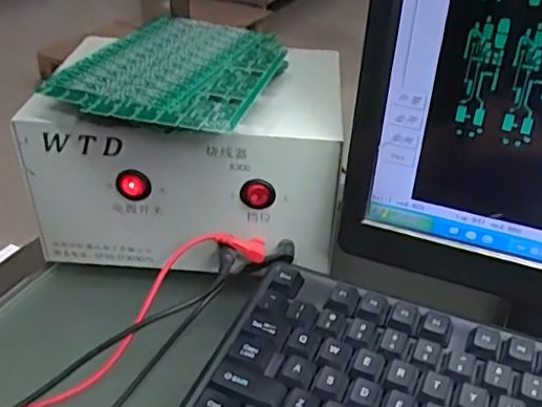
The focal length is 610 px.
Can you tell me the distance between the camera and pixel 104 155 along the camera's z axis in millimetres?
378

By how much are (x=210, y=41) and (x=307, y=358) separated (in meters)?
0.232

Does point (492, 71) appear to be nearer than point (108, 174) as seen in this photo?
Yes

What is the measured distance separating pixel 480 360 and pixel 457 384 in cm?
2.1

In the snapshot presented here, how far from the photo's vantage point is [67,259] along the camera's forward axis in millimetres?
434

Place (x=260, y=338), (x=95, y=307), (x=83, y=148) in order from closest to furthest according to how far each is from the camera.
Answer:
(x=260, y=338), (x=83, y=148), (x=95, y=307)

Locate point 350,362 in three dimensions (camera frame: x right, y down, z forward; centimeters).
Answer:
(4.4, 8.7, 32.7)

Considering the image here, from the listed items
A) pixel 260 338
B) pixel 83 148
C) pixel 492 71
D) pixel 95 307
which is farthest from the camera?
pixel 95 307

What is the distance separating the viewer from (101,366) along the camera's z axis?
357 mm

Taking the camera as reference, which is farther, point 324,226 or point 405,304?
point 324,226

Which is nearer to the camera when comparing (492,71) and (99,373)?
(492,71)

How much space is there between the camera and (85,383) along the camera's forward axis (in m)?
0.354

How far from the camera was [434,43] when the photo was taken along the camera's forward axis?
1.014 ft

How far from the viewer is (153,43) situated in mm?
421

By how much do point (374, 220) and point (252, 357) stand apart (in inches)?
4.21

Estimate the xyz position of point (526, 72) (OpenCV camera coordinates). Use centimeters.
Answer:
(12.5, -6.4, 29.7)

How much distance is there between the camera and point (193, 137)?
14.27 inches

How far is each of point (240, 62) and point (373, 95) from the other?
0.354ft

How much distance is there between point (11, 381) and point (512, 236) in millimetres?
330

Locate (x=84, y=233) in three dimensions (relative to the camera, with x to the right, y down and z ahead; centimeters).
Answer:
(-12.7, 2.1, 41.6)

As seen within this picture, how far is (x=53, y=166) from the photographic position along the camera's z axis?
1.265 feet

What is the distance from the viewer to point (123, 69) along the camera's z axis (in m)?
0.380

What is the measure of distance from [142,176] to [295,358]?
0.149 metres
